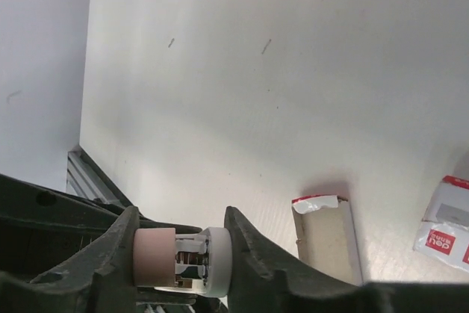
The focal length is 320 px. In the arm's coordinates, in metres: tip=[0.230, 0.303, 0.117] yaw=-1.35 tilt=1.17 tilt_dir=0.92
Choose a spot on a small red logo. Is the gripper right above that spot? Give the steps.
Small red logo: pixel (440, 242)
Where the gripper would land: (328, 190)
Gap right in the picture ≈ 0.067 m
Gap up in the picture ≈ -0.015 m
Picture right, in the arm's axes = (cos(yaw), sin(yaw)) = (cos(-1.35), sin(-1.35)) = (0.219, -0.976)
Picture up, in the arm's axes = (-sin(yaw), cos(yaw)) = (0.976, 0.219)
Move = gap right · picture right + gap up · picture up = 0.067 · (0.219, -0.976) + (-0.015) · (0.976, 0.219) = (0.000, -0.069) m
Goal = tip + move = (0.230, 0.303) + (0.000, -0.069) = (0.230, 0.234) m
Distance to move = √(0.000² + (-0.069)²) = 0.069 m
Lined up (within 0.02 m)? 0.069 ≥ 0.02, so no
